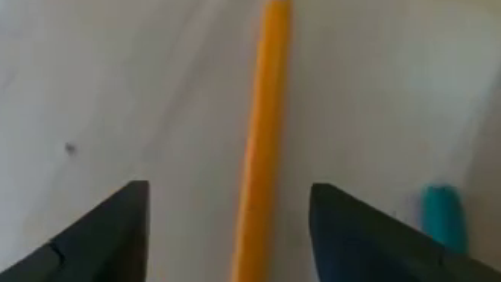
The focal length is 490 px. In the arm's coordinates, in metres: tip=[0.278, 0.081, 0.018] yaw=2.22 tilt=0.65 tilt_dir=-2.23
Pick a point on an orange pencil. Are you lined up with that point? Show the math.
Orange pencil: at (258, 120)
Spot straight below the gripper: (246, 216)
Gap right in the image ≈ 0.005 m
Gap up in the image ≈ 0.024 m
Image right, in the arm's axes = (cos(yaw), sin(yaw)) = (cos(2.22), sin(2.22)) = (-0.605, 0.797)
Image up, in the arm's axes = (-sin(yaw), cos(yaw)) = (-0.797, -0.605)
Move = gap right · image right + gap up · image up = 0.005 · (-0.605, 0.797) + 0.024 · (-0.797, -0.605) = (-0.022, -0.011) m
Goal = tip + move = (0.278, 0.081) + (-0.022, -0.011) = (0.256, 0.070) m
Distance to move = √((-0.022)² + (-0.011)²) = 0.025 m
Lined up (within 0.02 m)? 0.025 ≥ 0.02, so no
